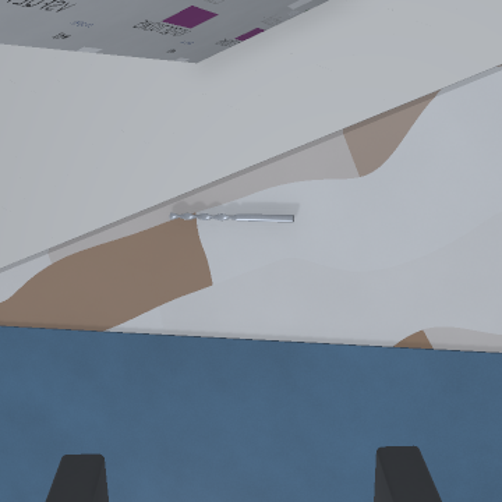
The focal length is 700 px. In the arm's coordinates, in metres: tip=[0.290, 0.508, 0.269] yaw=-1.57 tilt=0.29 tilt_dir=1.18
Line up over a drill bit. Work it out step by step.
Drill bit: pixel (236, 216)
Spot straight below the gripper: (349, 256)
Gap right in the picture ~ -0.049 m
Gap up in the picture ~ 0.017 m
Picture right, in the arm's axes = (cos(yaw), sin(yaw)) = (cos(-1.57), sin(-1.57)) = (0.001, -1.000)
Picture up, in the arm's axes = (-sin(yaw), cos(yaw)) = (1.000, 0.001)
Move = gap right * picture right + gap up * picture up = -0.049 * (0.001, -1.000) + 0.017 * (1.000, 0.001) = (0.017, 0.049) m
Target = tip + move = (0.290, 0.508) + (0.017, 0.049) = (0.307, 0.557) m
Length of the move = sqrt(0.017**2 + 0.049**2) = 0.052 m
Lined up before moving (within 0.02 m)? 0.052 >= 0.02, so no
